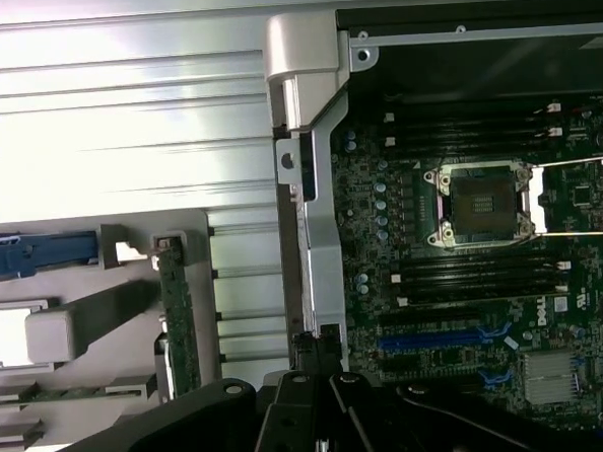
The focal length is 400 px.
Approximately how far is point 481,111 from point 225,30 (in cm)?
23.9

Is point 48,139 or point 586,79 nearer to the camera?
point 586,79

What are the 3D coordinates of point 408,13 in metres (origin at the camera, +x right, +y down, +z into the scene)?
(0.054, -0.107, 0.202)

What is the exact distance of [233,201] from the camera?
1.203 ft

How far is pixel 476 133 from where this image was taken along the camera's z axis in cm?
35.4

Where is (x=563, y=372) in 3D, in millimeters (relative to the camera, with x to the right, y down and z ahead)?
(235, 132, 357)

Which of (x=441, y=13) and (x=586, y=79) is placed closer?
(x=441, y=13)

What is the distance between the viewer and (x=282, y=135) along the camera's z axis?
1.100 feet

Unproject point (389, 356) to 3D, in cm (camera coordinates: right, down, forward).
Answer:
(7.8, 11.7, 35.6)

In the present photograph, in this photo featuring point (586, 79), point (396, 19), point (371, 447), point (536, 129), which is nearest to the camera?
point (371, 447)

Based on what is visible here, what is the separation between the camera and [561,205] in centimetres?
36.0

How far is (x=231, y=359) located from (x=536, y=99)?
1.180 feet

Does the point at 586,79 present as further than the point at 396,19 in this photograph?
Yes

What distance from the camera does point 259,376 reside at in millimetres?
371

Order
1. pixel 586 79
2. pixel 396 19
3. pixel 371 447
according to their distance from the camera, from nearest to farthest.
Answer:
pixel 371 447 → pixel 396 19 → pixel 586 79

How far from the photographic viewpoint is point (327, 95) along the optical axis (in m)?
0.204

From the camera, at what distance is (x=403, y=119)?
0.348 m

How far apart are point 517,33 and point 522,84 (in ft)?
0.456

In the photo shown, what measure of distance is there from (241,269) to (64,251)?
14.6cm

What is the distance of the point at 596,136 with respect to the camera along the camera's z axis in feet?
1.169

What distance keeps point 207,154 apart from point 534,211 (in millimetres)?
293

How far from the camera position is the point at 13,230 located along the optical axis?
35.8 centimetres
